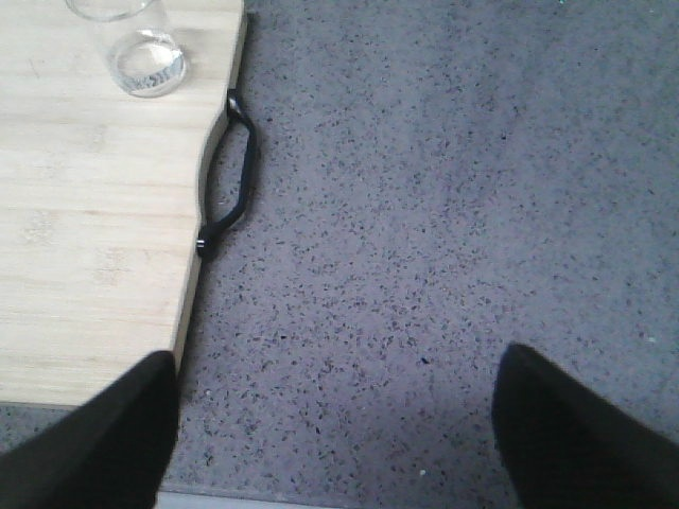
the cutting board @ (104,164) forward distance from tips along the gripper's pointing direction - 19.6 cm.
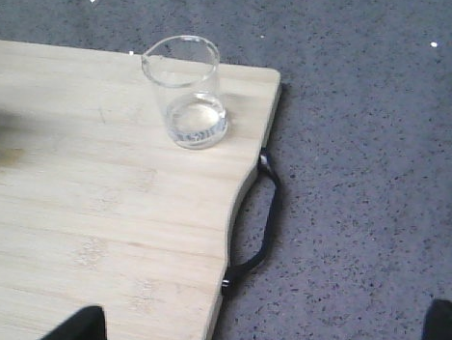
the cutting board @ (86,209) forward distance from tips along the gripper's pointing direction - 19.1 cm.
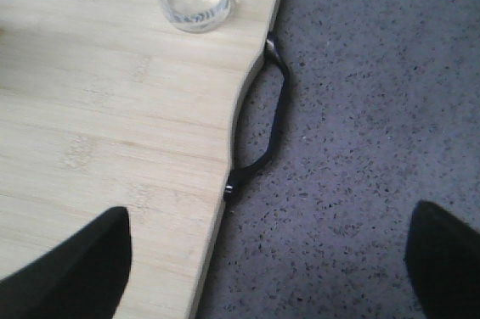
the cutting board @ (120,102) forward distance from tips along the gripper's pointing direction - 13.5 cm.
